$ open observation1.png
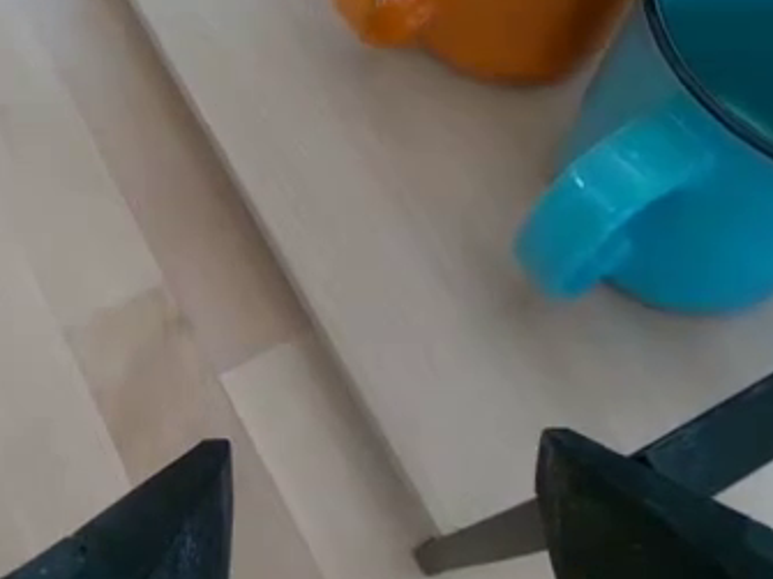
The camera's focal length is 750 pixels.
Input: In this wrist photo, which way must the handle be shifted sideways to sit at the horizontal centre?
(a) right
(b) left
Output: (b) left
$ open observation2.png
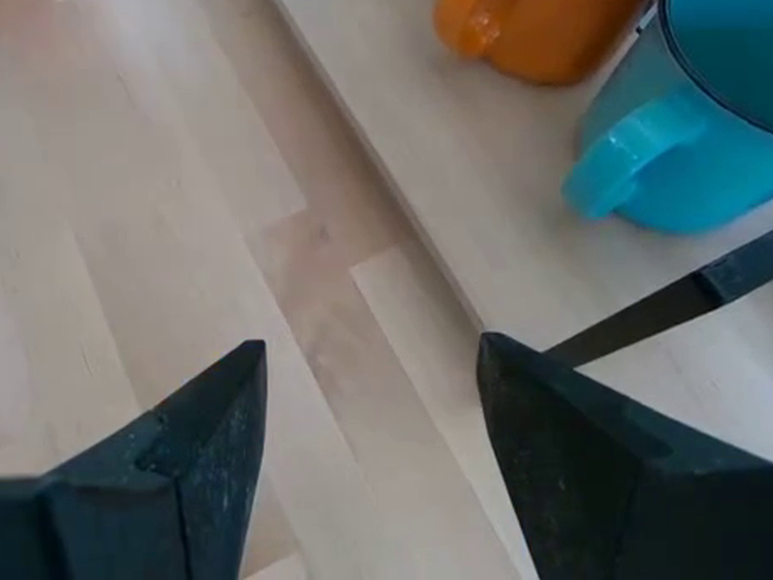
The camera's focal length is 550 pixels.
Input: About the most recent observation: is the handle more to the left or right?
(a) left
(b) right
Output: (b) right
